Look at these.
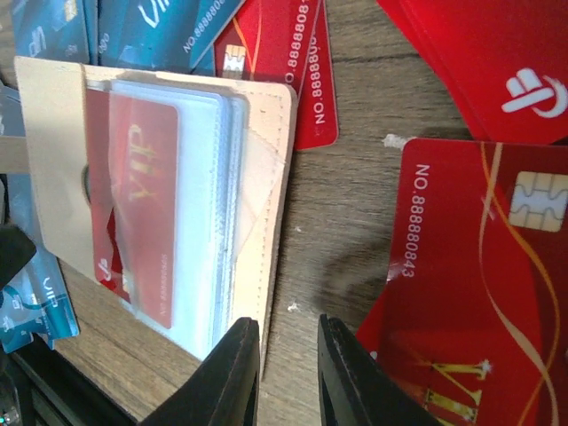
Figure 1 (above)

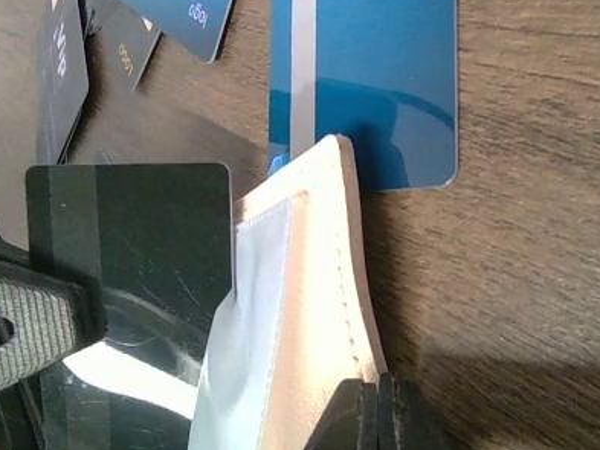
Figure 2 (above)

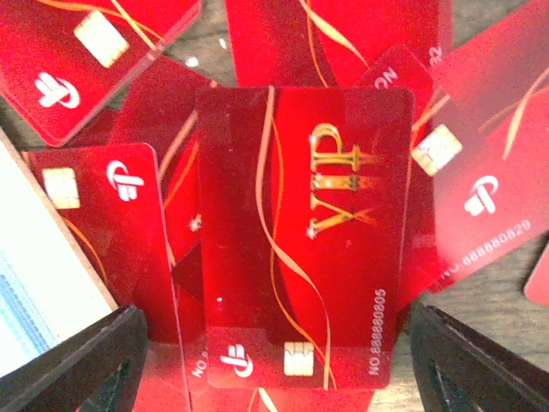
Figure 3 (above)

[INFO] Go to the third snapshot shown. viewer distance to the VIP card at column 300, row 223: 8.9 cm
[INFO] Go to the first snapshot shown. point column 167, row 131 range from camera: 11.1 cm
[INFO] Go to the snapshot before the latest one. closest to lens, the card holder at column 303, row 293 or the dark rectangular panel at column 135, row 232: The card holder
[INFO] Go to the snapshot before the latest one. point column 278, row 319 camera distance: 11.7 cm
